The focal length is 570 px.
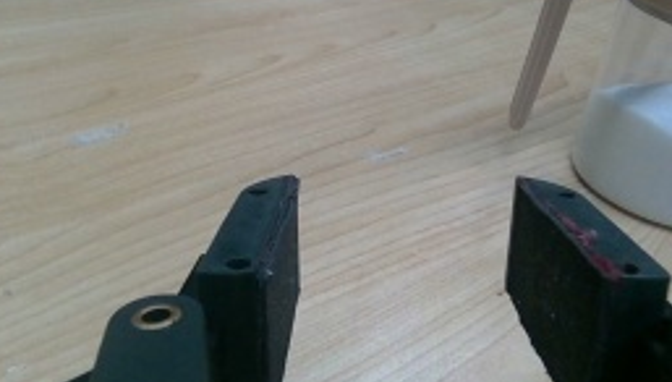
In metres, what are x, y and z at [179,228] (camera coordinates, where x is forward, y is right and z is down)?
(0.204, -0.056, 0.014)

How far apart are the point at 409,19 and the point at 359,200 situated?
20.6 centimetres

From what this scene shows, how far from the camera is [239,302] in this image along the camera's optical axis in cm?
7.3

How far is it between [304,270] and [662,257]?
129 millimetres

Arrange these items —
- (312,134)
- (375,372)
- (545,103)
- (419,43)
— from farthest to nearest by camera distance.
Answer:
(419,43) → (545,103) → (312,134) → (375,372)

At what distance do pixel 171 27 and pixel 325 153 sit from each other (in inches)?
6.53

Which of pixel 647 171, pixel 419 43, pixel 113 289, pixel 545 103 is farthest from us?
pixel 419 43

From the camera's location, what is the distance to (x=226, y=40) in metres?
0.34

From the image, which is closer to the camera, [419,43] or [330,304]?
[330,304]

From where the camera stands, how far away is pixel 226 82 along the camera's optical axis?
296 millimetres

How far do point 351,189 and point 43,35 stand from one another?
227mm

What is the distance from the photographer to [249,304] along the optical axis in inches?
2.85

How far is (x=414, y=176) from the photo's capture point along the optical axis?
0.24 meters

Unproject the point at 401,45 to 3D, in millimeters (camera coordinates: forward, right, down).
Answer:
(348, 40, -89)

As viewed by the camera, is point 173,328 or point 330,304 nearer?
point 173,328

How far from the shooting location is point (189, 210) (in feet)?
0.70

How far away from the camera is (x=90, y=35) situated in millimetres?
337

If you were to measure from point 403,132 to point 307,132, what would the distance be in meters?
0.04

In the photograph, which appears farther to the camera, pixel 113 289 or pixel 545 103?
pixel 545 103

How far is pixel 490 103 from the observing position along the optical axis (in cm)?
29.2

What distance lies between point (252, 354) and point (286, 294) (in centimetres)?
1.5

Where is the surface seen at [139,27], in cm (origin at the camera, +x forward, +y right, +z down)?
(35.0, -12.0, -10.0)

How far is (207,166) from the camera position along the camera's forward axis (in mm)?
236
